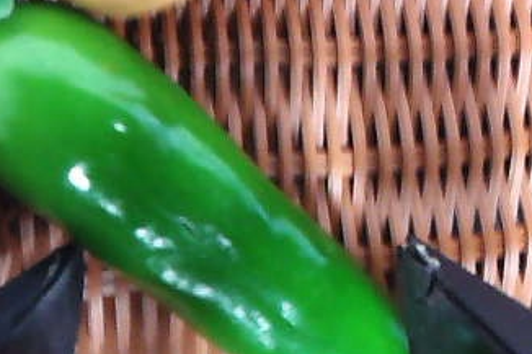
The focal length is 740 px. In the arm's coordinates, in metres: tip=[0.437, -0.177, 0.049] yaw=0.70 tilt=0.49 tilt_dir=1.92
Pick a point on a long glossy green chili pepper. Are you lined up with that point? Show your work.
Long glossy green chili pepper: at (177, 221)
Where the gripper would land: (243, 264)
Gap right in the picture ≈ -0.012 m
Gap up in the picture ≈ 0.009 m
Picture right, in the arm's axes = (cos(yaw), sin(yaw)) = (cos(0.70), sin(0.70)) = (0.765, 0.644)
Picture up, in the arm's axes = (-sin(yaw), cos(yaw)) = (-0.644, 0.765)
Move = gap right × picture right + gap up × picture up = -0.012 × (0.765, 0.644) + 0.009 × (-0.644, 0.765) = (-0.015, -0.001) m
Goal = tip + move = (0.437, -0.177) + (-0.015, -0.001) = (0.422, -0.178) m
Length of the move = √((-0.015)² + (-0.001)²) = 0.015 m
Lined up (within 0.02 m)? 0.015 < 0.02, so yes
